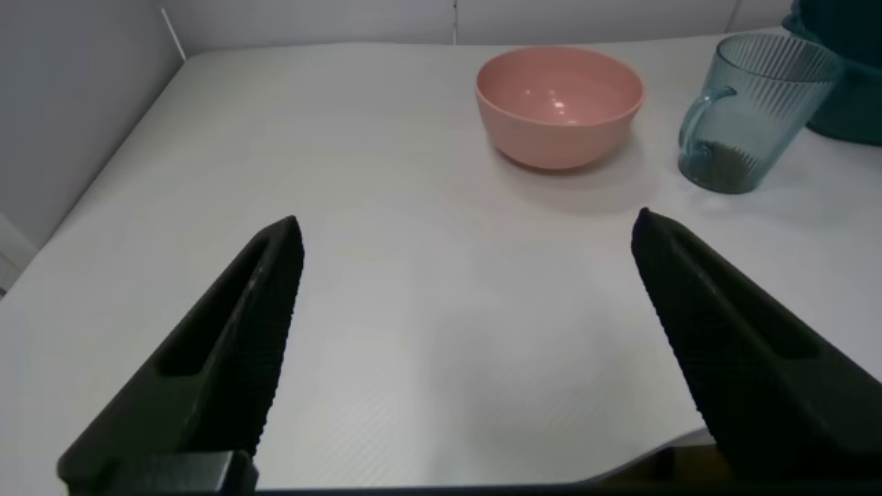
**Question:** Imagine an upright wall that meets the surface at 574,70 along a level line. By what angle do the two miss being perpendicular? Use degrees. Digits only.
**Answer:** 70

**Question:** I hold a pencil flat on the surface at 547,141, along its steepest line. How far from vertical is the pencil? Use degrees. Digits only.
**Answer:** 17

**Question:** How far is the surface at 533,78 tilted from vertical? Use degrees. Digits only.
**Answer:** 25

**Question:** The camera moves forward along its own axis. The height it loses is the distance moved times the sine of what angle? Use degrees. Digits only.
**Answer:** 46

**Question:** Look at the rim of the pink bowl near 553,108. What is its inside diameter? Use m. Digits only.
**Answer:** 0.131

